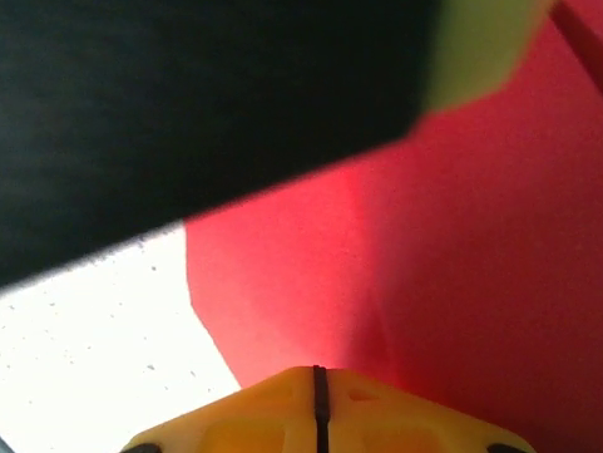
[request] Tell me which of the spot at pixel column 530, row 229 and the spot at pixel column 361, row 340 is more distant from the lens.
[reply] That would be the spot at pixel column 361, row 340.
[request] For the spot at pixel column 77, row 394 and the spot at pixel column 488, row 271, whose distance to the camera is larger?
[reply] That's the spot at pixel column 77, row 394.
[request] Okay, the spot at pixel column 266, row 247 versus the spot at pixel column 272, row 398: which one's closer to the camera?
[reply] The spot at pixel column 272, row 398 is closer.
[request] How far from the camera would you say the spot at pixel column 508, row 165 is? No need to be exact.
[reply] Close to 71 mm.
